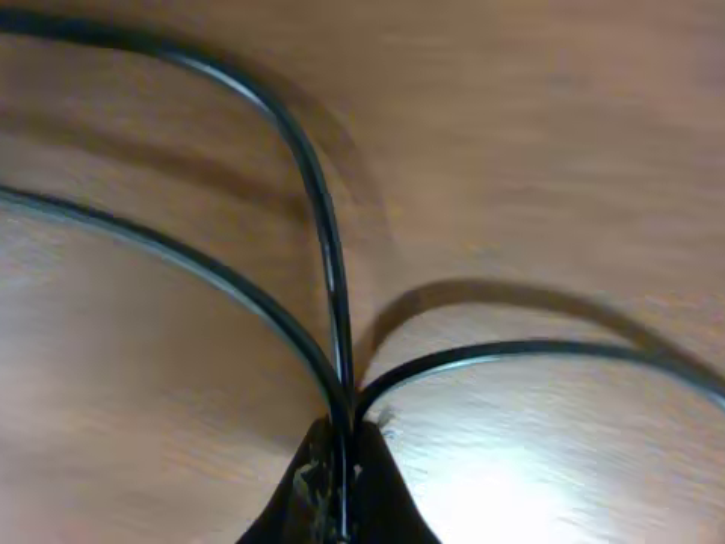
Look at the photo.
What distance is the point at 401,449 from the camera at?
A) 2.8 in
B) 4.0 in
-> B
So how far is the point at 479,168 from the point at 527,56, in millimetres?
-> 21 mm.
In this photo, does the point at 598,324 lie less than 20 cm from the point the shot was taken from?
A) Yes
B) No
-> A
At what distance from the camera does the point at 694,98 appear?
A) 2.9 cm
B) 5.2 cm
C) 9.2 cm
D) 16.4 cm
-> C
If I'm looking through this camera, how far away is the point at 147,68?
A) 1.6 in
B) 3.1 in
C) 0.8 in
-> B
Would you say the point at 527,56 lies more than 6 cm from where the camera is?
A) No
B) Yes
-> B
